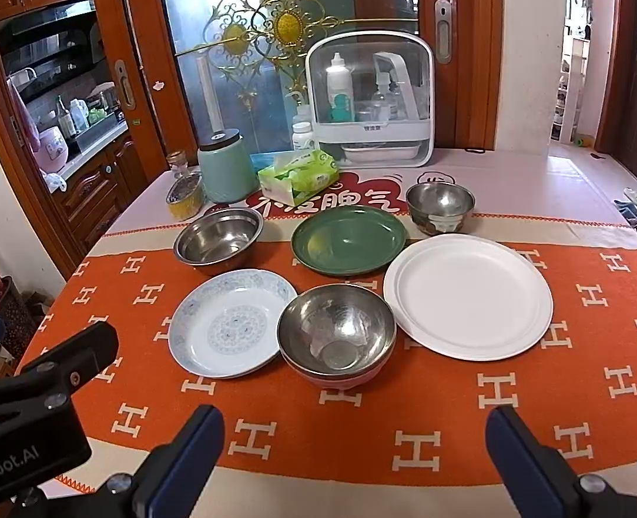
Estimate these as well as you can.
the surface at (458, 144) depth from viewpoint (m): 0.83
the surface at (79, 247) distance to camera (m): 1.35
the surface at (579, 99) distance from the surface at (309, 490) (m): 3.59
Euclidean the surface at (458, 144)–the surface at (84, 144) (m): 1.69
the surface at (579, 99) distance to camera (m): 2.40
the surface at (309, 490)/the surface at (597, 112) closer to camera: surface at (309, 490)
